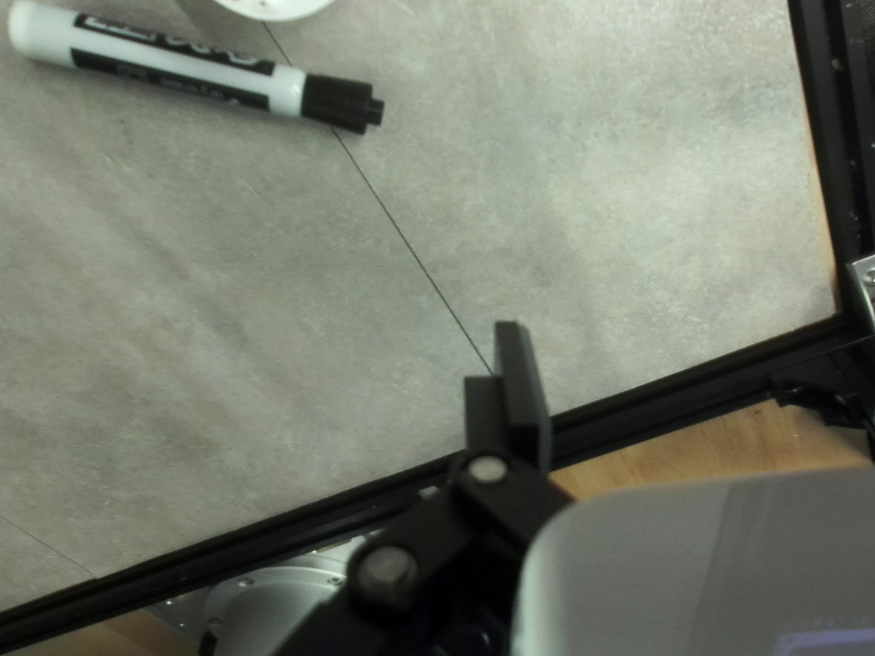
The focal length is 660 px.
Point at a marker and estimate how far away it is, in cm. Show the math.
Location: (64, 37)
Edge pixels: (189, 92), (200, 45)
Span in pixels = √((200 − 189)² + (92 − 45)²) = 48 px
Physical span ≈ 1.5 cm
Depth = focal length × physical span / span in pixels = 660 × 1.5 / 48 = 20.6 cm
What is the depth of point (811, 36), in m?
0.23
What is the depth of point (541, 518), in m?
0.10
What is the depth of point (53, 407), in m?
0.33
